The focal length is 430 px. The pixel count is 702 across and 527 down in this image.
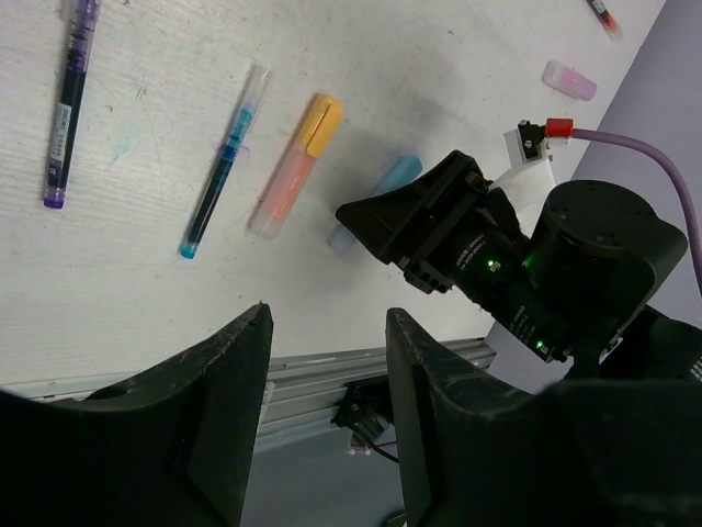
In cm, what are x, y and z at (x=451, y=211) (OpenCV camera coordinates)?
(8.1, -4.2, 32.2)

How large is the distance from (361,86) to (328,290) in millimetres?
195

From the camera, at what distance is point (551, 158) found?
0.326 meters

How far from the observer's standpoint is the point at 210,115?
0.280 m

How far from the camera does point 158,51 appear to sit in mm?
244

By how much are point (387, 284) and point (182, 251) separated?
0.256m

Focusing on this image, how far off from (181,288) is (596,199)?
28.3cm

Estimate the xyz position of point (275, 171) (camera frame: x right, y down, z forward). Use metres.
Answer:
(-0.052, -0.074, 0.332)

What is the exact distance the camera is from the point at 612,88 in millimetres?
633

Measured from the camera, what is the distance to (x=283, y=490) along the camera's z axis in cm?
57.1

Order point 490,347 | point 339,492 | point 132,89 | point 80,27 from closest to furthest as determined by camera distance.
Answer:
point 80,27, point 132,89, point 339,492, point 490,347

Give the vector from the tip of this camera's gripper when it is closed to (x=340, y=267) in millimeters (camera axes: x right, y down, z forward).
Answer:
(3, -17, 283)

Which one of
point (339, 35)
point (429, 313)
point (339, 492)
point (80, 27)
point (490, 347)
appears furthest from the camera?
point (490, 347)

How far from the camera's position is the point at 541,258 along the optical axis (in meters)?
0.254

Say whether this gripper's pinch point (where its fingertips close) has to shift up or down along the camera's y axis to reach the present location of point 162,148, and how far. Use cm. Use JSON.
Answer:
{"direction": "up", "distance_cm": 9.2}

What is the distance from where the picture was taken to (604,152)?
0.707 meters

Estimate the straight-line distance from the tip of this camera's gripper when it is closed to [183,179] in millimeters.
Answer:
188

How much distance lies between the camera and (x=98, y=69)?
0.230 m

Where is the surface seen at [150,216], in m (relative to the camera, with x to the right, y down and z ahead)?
(-0.128, -0.034, 0.286)

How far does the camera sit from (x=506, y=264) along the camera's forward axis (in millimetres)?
300

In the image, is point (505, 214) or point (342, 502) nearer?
point (505, 214)

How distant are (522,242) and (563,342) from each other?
0.078 meters

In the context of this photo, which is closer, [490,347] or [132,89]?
[132,89]

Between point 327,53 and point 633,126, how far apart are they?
2.000 ft

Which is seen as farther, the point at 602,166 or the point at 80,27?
the point at 602,166

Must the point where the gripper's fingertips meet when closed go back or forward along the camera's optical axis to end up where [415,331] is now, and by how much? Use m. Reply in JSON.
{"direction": "back", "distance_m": 0.032}

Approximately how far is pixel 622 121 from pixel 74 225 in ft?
2.579
